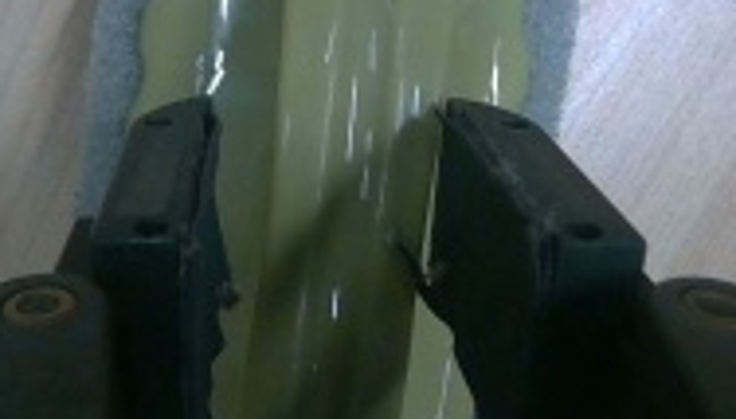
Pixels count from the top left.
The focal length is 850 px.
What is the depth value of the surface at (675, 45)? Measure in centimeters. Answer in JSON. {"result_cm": 17.1}
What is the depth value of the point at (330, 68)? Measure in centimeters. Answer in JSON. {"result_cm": 11.3}
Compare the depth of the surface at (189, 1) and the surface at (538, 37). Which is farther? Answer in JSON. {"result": "surface at (538, 37)"}
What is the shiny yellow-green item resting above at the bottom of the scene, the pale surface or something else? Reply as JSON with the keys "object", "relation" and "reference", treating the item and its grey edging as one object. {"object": "shiny yellow-green item with grey edging", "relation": "on", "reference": "pale wood-grain surface"}
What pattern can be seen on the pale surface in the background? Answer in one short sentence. It has a streaky wood-grain pattern.
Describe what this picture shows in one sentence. Two dark gripper fingers are positioned over a shiny yellow-green item with grey edges, which lies on a pale wood-grain surface.
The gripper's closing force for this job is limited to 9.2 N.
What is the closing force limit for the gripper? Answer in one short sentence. The closing force limit is 9.2 N.
